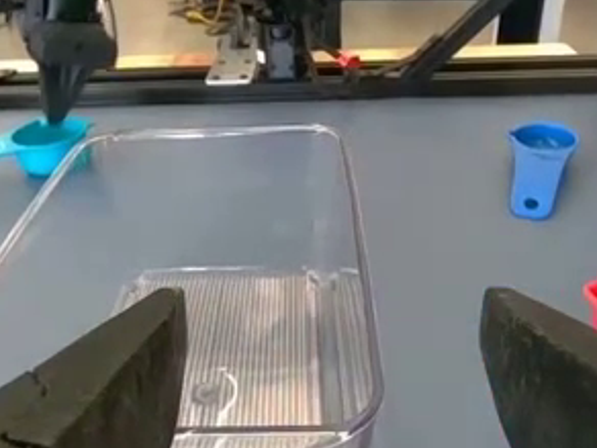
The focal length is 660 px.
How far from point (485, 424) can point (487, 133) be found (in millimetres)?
349

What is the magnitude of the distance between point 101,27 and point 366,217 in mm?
249

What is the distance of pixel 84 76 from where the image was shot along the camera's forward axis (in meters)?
0.553

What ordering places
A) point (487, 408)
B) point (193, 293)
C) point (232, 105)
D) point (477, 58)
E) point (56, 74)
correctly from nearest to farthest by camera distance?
point (487, 408)
point (193, 293)
point (56, 74)
point (232, 105)
point (477, 58)

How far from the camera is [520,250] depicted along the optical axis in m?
0.453

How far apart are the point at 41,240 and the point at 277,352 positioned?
212 mm

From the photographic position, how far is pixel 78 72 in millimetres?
545

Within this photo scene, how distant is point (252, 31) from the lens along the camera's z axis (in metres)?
0.768

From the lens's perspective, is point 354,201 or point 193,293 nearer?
point 193,293

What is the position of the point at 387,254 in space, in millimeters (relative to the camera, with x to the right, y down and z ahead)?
(60, 20, 452)

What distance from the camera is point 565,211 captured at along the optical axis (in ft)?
1.618

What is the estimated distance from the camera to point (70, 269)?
0.444 m

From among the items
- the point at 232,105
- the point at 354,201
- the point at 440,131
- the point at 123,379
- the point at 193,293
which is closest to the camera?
the point at 123,379

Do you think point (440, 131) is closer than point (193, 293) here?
No

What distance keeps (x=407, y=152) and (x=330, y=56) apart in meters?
0.225

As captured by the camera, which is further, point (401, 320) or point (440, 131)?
point (440, 131)

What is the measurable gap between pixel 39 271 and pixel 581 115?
511mm

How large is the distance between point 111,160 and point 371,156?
0.756ft

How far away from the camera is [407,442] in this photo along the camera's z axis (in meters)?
0.319

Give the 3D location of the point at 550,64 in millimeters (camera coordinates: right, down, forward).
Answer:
(274, -174, 722)

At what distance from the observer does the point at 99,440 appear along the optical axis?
0.069 m

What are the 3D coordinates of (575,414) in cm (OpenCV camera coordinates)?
(3.3, 2.3, 8.0)

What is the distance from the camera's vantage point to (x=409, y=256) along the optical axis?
1.474 ft
